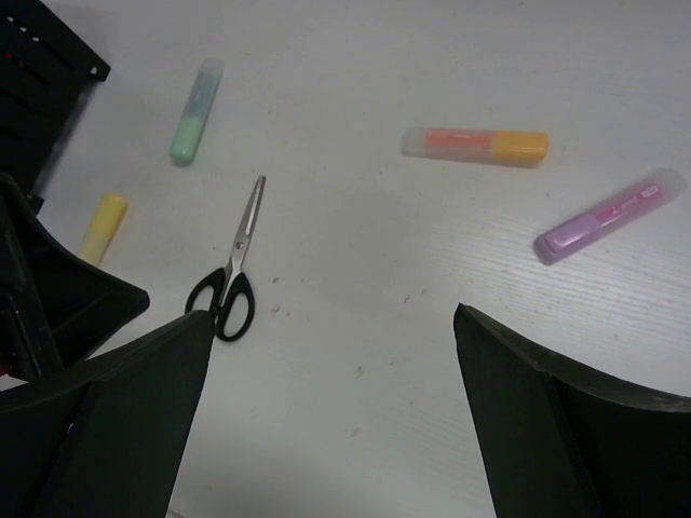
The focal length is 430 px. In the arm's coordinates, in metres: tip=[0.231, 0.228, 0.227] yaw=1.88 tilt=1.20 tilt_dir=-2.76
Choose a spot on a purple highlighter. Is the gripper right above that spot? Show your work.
Purple highlighter: pixel (665, 183)
Where the gripper would land: (394, 364)
Offset right in the picture ≈ 0.215 m
Offset up in the picture ≈ 0.124 m
Picture right, in the arm's axes = (cos(yaw), sin(yaw)) = (cos(1.88), sin(1.88)) = (-0.304, 0.953)
Picture up, in the arm's axes = (-sin(yaw), cos(yaw)) = (-0.953, -0.304)
Move = offset right × picture right + offset up × picture up = 0.215 × (-0.304, 0.953) + 0.124 × (-0.953, -0.304) = (-0.184, 0.167) m
New position = tip + move = (0.231, 0.228) + (-0.184, 0.167) = (0.047, 0.395) m
Distance to move = √((-0.184)² + 0.167²) = 0.248 m
Lined up (within 0.02 m)? 0.248 ≥ 0.02, so no
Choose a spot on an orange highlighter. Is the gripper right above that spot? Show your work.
Orange highlighter: pixel (512, 148)
Where the gripper would land: (394, 364)
Offset right in the picture ≈ 0.108 m
Offset up in the picture ≈ 0.167 m
Picture right, in the arm's axes = (cos(yaw), sin(yaw)) = (cos(1.88), sin(1.88)) = (-0.304, 0.953)
Picture up, in the arm's axes = (-sin(yaw), cos(yaw)) = (-0.953, -0.304)
Move = offset right × picture right + offset up × picture up = 0.108 × (-0.304, 0.953) + 0.167 × (-0.953, -0.304) = (-0.192, 0.052) m
New position = tip + move = (0.231, 0.228) + (-0.192, 0.052) = (0.039, 0.280) m
Distance to move = √((-0.192)² + 0.052²) = 0.199 m
Lined up (within 0.02 m)? 0.199 ≥ 0.02, so no
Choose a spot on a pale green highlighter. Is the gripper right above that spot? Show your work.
Pale green highlighter: pixel (190, 128)
Where the gripper would land: (394, 364)
Offset right in the picture ≈ -0.188 m
Offset up in the picture ≈ 0.231 m
Picture right, in the arm's axes = (cos(yaw), sin(yaw)) = (cos(1.88), sin(1.88)) = (-0.304, 0.953)
Picture up, in the arm's axes = (-sin(yaw), cos(yaw)) = (-0.953, -0.304)
Move = offset right × picture right + offset up × picture up = -0.188 × (-0.304, 0.953) + 0.231 × (-0.953, -0.304) = (-0.163, -0.249) m
New position = tip + move = (0.231, 0.228) + (-0.163, -0.249) = (0.068, -0.021) m
Distance to move = √((-0.163)² + (-0.249)²) = 0.298 m
Lined up (within 0.02 m)? 0.298 ≥ 0.02, so no
